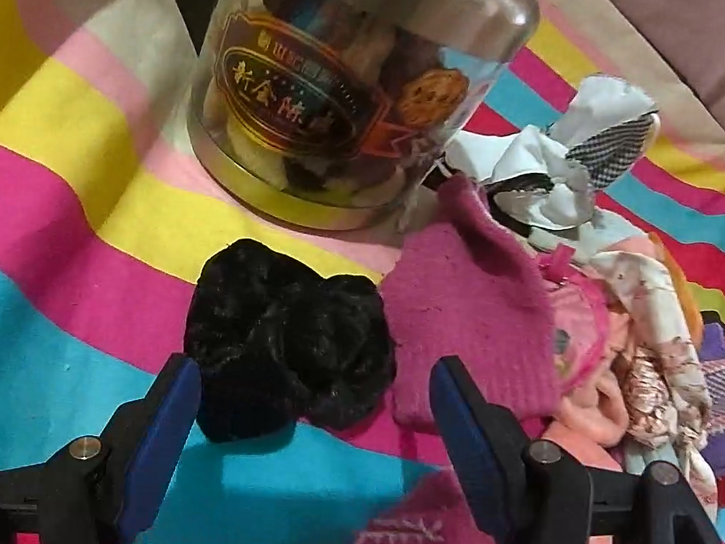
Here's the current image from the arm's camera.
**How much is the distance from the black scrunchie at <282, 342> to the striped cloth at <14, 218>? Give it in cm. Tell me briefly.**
Straight line: 10.4 cm.

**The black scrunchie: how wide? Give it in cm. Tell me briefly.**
Looks like 7.0 cm.

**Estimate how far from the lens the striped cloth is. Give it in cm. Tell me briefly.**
Roughly 13.1 cm from the viewpoint.

